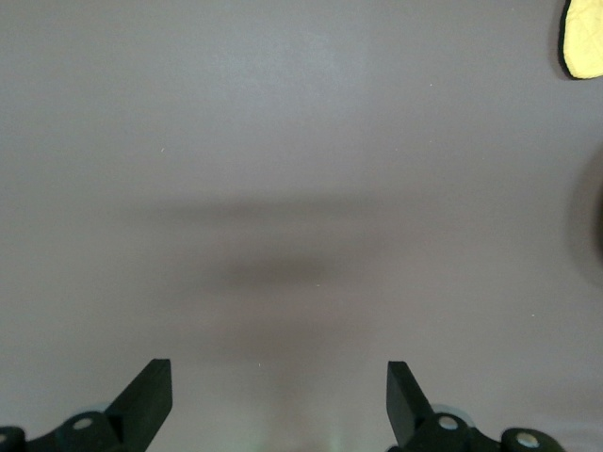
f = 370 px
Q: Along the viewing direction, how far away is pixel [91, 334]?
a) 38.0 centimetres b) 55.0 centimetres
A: b
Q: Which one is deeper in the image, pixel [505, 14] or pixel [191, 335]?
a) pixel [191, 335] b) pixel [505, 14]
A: a
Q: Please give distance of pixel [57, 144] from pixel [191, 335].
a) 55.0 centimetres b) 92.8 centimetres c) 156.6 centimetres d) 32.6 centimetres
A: d
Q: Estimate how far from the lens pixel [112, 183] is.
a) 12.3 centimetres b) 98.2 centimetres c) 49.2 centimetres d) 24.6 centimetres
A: c
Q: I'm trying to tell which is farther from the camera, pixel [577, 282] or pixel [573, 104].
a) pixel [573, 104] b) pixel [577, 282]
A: b
